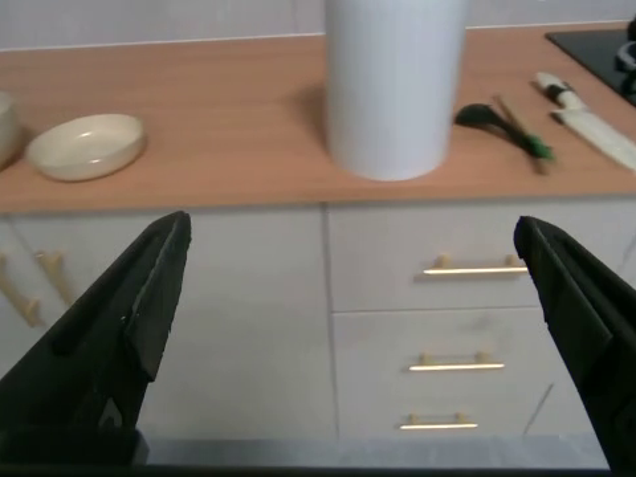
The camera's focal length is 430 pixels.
Q1. Check whether the distance from the camera to the holder at pixel (395, 81) exceeds 30 in. (yes/no)
A1. no

Q2. Check whether the distance from the camera to point (268, 33) exceeds 50 in. (yes/no)
A2. no

Q3. Check whether the distance from the camera to point (143, 142) exceeds 40 in. (yes/no)
A3. no

Q4. Check whether the distance from the camera to point (110, 28) exceeds 21 in. (yes/no)
A4. yes

Q5. Check whether the distance from the camera to point (369, 174) exceeds 38 in. (yes/no)
A5. no

Q6. Check whether the distance from the camera to point (314, 118) exceeds 10 in. (yes/no)
A6. yes

